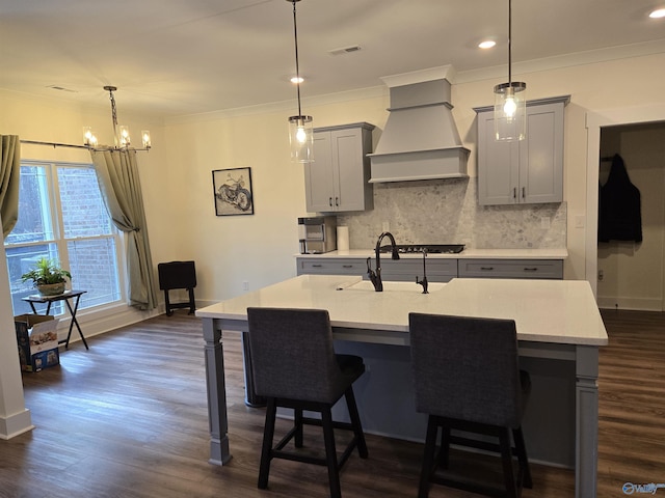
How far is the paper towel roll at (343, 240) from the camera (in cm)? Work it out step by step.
Edge pixels: (342, 225), (343, 251)
True size ≈ 29.7 cm
Size in the image = sqrt((343 - 342)^2 + (251 - 225)^2) = 26 px
Focal length ≈ 460 px
Distance = focal length * true size / size in the image = 460 * 29.7 / 26 = 525.5 cm
